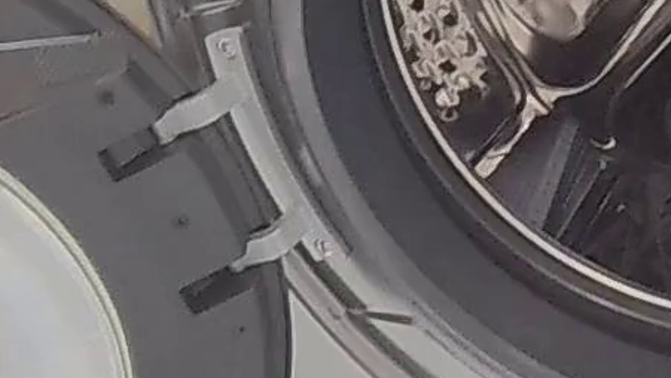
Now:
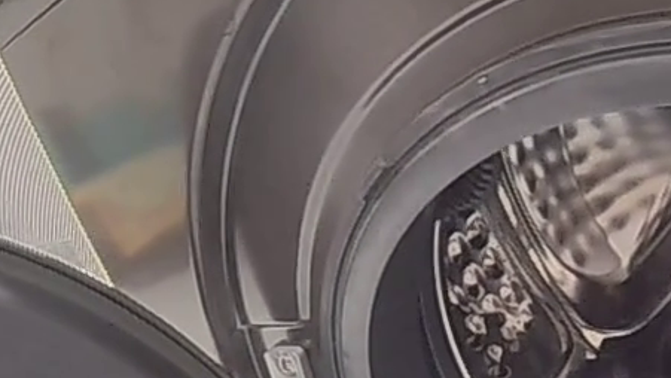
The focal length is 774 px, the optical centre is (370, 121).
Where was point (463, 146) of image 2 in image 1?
out of view
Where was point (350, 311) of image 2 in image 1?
out of view
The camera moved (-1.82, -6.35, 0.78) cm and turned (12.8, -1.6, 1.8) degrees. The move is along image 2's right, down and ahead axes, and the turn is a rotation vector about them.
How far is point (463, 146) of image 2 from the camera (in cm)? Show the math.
In image 1: out of view, so can't triangulate
Estimated depth ≈ 23.5 cm
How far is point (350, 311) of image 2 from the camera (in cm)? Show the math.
In image 1: out of view, so can't triangulate
Estimated depth ≈ 29.7 cm
